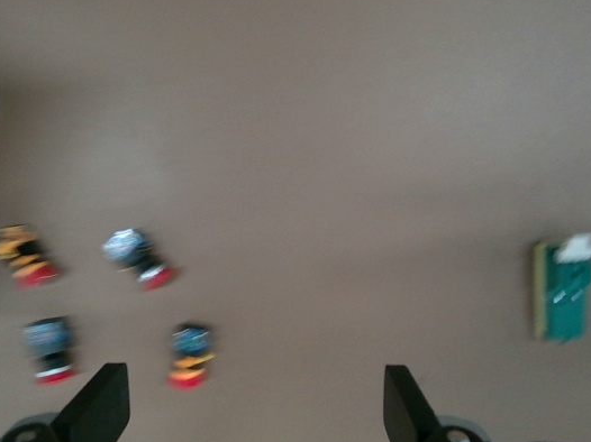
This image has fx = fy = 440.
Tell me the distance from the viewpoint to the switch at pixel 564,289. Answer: approx. 20.8 inches
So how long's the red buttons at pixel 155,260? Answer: approx. 3.4 inches
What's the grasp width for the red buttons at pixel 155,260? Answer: approx. 1.7 inches
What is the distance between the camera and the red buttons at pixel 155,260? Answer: approx. 21.0 inches
